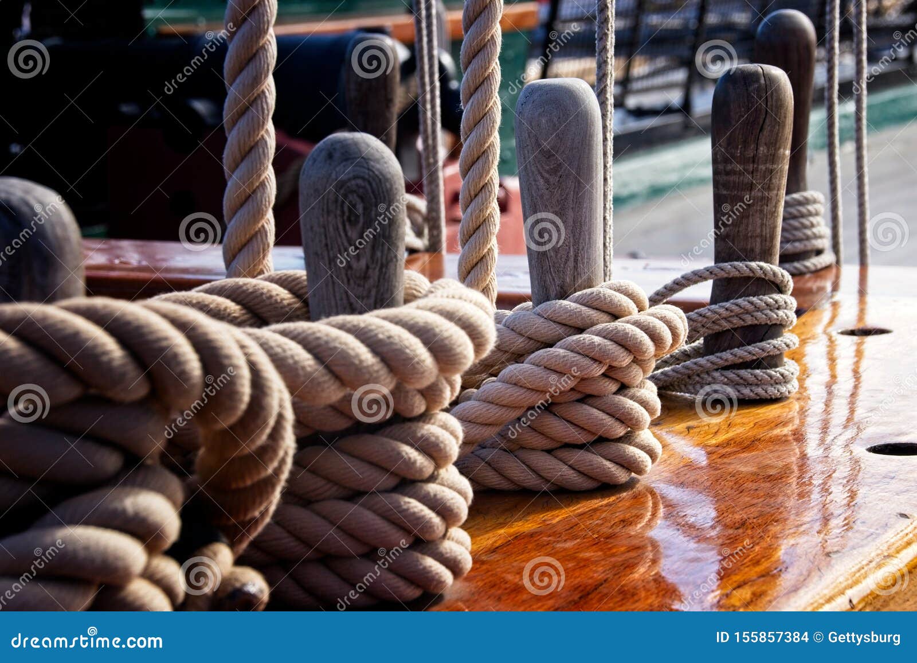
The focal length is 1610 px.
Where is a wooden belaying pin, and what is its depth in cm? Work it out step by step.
Pixel: (747, 186)
Edge pixels: (756, 64), (756, 365)
Size in the image = 365 − 64 = 301 px
Actual size ≈ 17.5 cm
Depth = focal length × actual size / size in the image = 1610 × 17.5 / 301 = 93.6 cm
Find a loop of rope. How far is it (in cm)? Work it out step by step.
Pixel: (568, 392)
Edge pixels: (473, 484), (669, 305)
Size in the image = √((669 − 473)² + (484 − 305)²) = 265 px
Actual size ≈ 13.7 cm
Depth = focal length × actual size / size in the image = 1610 × 13.7 / 265 = 83.2 cm
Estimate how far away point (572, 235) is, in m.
0.84
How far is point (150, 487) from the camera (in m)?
0.61
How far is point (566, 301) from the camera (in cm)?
83.5
